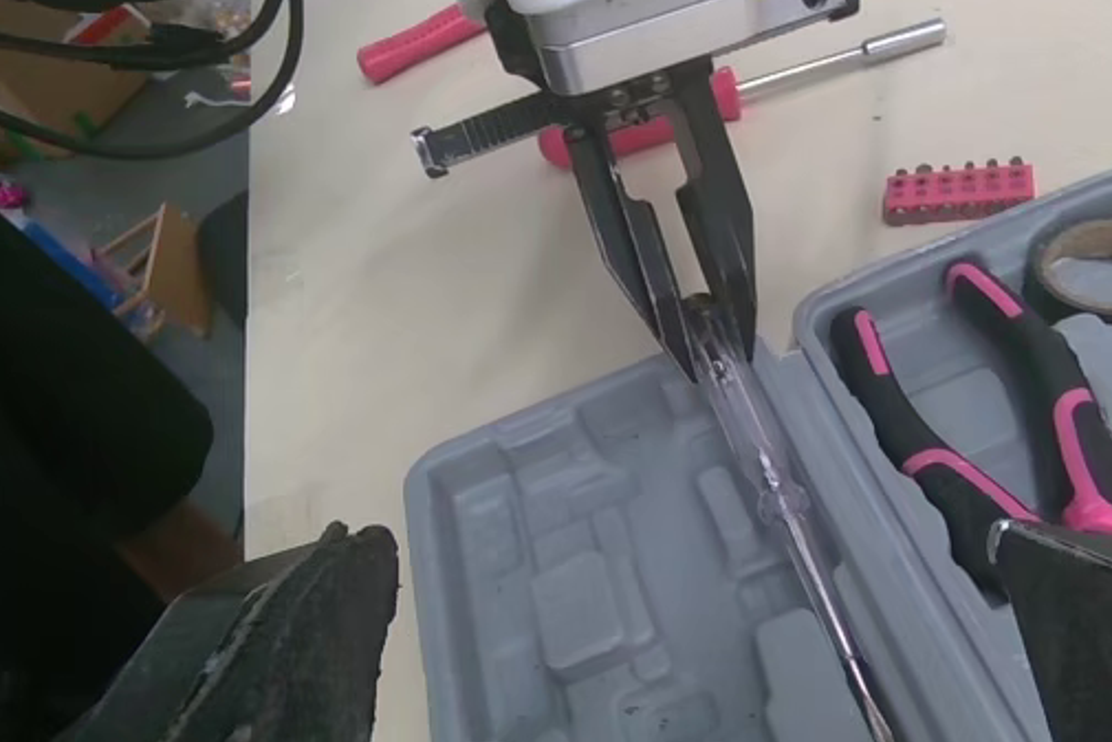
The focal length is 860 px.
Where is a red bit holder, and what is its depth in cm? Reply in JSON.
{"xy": [930, 194], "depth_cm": 29.3}
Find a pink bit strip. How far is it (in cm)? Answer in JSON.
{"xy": [930, 459], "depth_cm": 21.7}
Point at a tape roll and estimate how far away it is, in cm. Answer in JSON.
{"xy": [1106, 238], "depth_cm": 25.1}
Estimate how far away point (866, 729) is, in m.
0.184
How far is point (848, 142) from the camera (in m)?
0.333
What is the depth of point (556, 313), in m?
0.323
